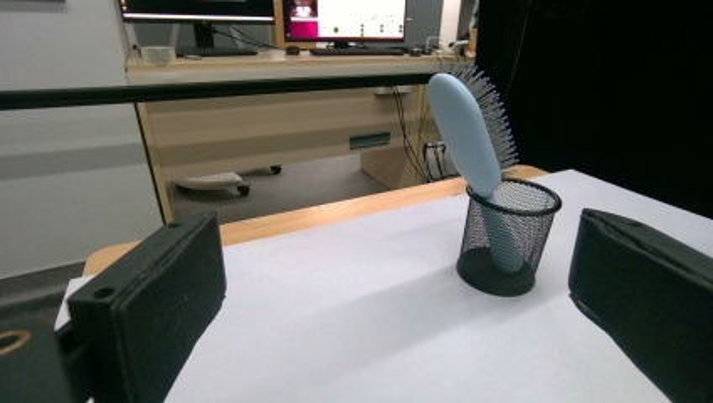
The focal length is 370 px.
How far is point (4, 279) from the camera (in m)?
1.238
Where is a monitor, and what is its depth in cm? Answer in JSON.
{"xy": [337, 20], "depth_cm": 170.1}
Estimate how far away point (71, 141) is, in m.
1.153
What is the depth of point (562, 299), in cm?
36.6
